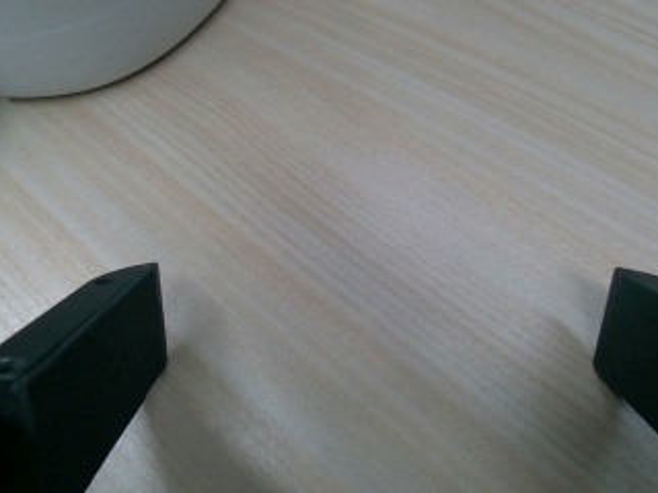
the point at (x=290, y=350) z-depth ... 0.099 m
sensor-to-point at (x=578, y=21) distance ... 0.145 m
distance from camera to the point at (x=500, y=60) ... 0.138 m
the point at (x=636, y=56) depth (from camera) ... 0.138 m
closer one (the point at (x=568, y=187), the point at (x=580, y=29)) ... The point at (x=568, y=187)
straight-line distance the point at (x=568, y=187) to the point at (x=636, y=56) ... 0.059 m
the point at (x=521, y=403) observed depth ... 0.093 m
